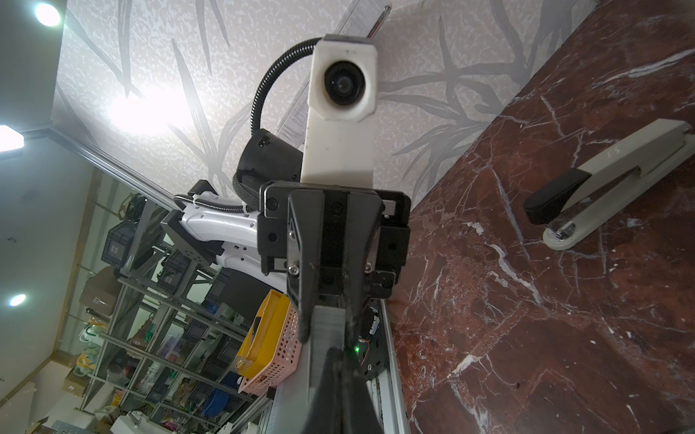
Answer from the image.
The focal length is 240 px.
1. How far is the point at (200, 152) from where the picture was taken?
approximately 720 millimetres
2. How far is the point at (592, 46) from where the picture was taken?
approximately 427 millimetres
3. How far is the point at (579, 257) from where the picture was taken?
approximately 274 millimetres
4. How far is the point at (299, 187) from where the picture was taken?
approximately 149 millimetres
5. How far is the point at (146, 158) from where the picture was taken?
approximately 738 millimetres
6. How far is the point at (99, 165) from where the picture was taken?
approximately 732 millimetres
